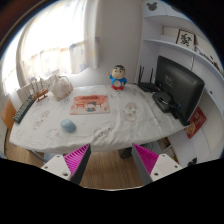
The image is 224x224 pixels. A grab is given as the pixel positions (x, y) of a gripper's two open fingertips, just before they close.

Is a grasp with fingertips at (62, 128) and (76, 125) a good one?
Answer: No

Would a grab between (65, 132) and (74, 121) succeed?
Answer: Yes

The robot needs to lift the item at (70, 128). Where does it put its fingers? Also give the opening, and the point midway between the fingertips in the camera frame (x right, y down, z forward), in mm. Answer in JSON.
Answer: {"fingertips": [[62, 131], [72, 120]], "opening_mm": 89, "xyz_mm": [-247, 78, 437]}

